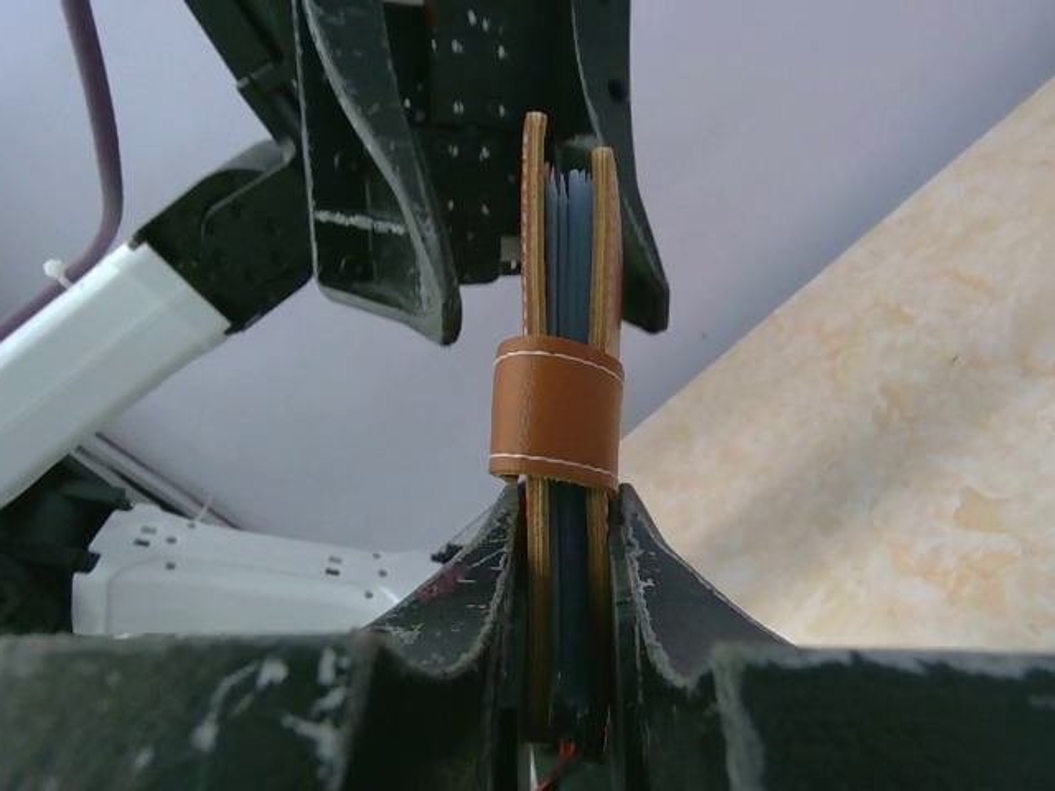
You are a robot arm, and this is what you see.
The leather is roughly 0.021 m across.
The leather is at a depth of 0.115 m.
